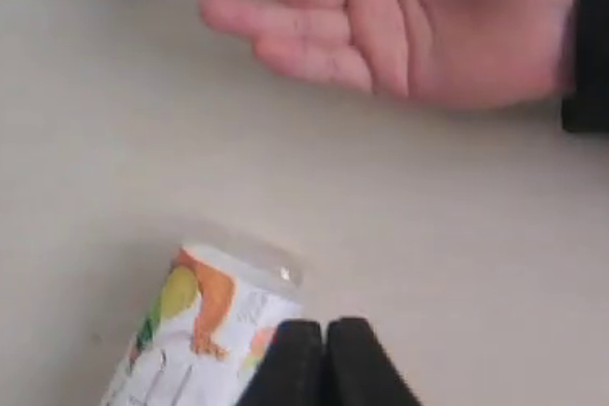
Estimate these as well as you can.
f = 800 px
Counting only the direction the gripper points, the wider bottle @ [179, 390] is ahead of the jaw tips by 18.3 centimeters.
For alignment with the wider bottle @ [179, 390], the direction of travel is left.
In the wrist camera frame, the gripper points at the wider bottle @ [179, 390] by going down.
